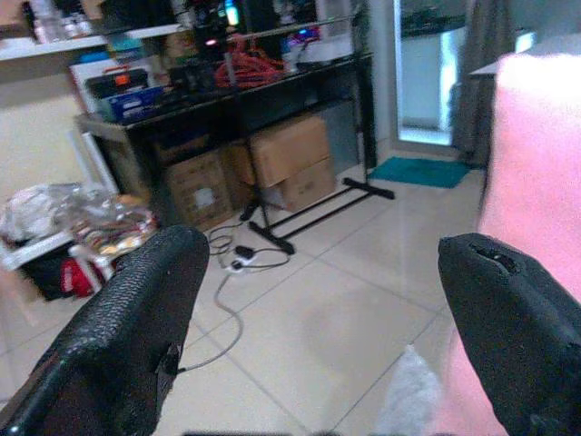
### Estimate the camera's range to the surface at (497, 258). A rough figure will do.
About 8 cm from the camera.

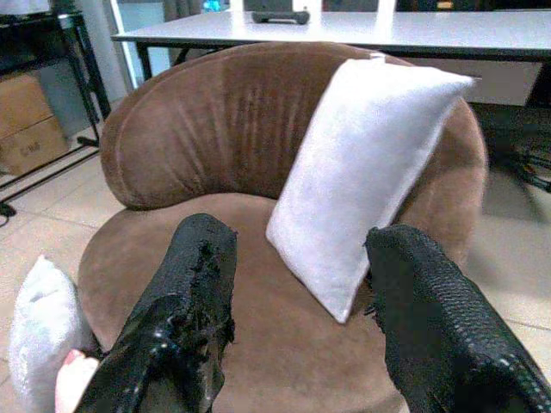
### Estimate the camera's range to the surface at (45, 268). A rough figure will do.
About 74 cm from the camera.

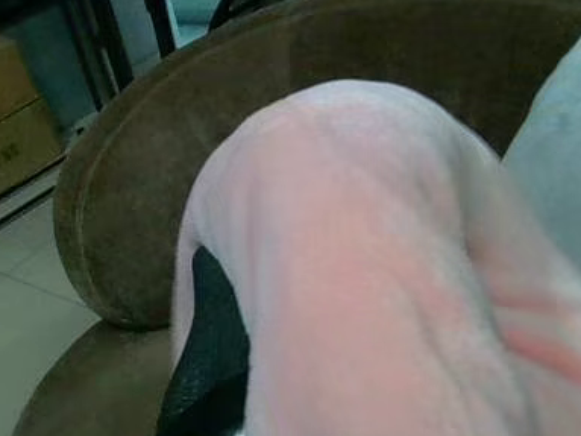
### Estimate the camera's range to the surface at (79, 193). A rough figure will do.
About 71 cm from the camera.

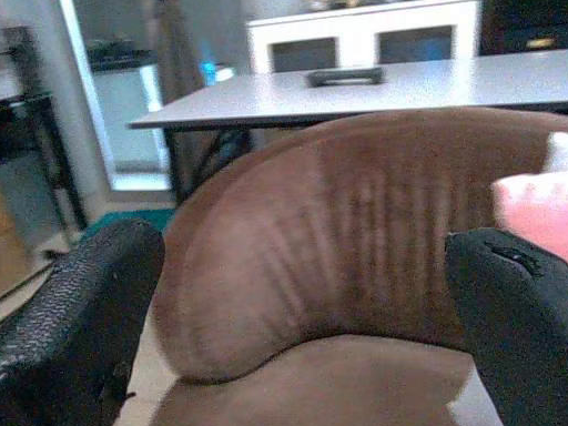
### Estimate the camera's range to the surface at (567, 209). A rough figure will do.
About 35 cm from the camera.

